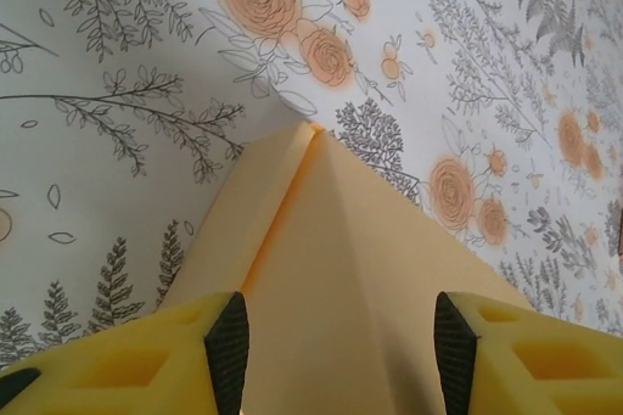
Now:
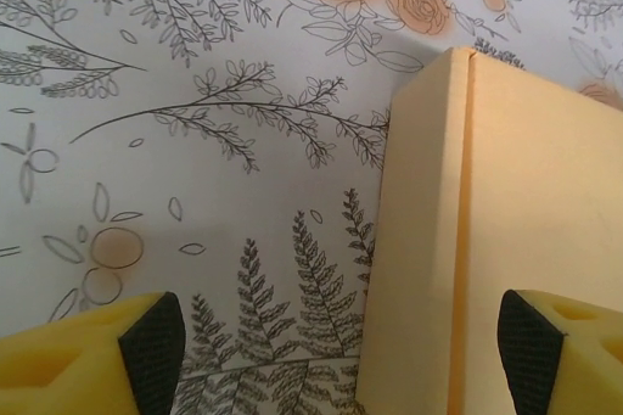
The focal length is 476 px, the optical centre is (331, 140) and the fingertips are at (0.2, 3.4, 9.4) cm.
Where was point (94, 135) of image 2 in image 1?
out of view
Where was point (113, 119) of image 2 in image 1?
[11, 96]
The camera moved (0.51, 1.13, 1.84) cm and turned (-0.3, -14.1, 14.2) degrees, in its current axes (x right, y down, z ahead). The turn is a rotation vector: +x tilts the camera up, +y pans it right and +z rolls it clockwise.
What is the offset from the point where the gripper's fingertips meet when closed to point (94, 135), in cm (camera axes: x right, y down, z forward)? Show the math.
Same point in image 1: out of view, so can't triangulate
Depth by eye: about 13.2 cm
Right of the camera = (x - centre x) * depth / focal length = (94 - 331) * 13.2 / 476 = -6.6 cm
Down from the camera = (y - centre y) * depth / focal length = (135 - 140) * 13.2 / 476 = -0.1 cm
Offset = (right, down, depth) - fingertips = (-6.6, -0.1, 13.2) - (0.2, 3.4, 9.4) = (-6.8, -3.5, 3.8) cm
Would the fingertips close on that exact spot? no
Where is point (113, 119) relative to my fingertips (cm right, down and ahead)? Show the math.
Same point in image 1: (11, 96)
Lens distortion: small
With the camera's turn undone = (11, 96) rotated by (0.3, 14.1, -14.2) degrees = (157, 156)
Disparity in x = 157 - 113 = 44 px
Pixels from centre = 157 - 331 = -174 px
Depth = (focal length * move right - pixels from centre * move ahead) / disparity = (476 * 0.51 - (-174) * 1.84) / 44 = (242.76 - (-320.16)) / 44 = 562.92 / 44 = 12.8 cm
Right of the camera = (x - centre x) * depth / focal length = (113 - 331) * 12.8 / 476 = -5.9 cm
Down from the camera = (y - centre y) * depth / focal length = (119 - 140) * 12.8 / 476 = -0.6 cm
Offset = (right, down, depth) - fingertips = (-5.9, -0.6, 12.8) - (0.2, 3.4, 9.4) = (-6.1, -4.0, 3.4) cm
Would the fingertips close on that exact spot? no
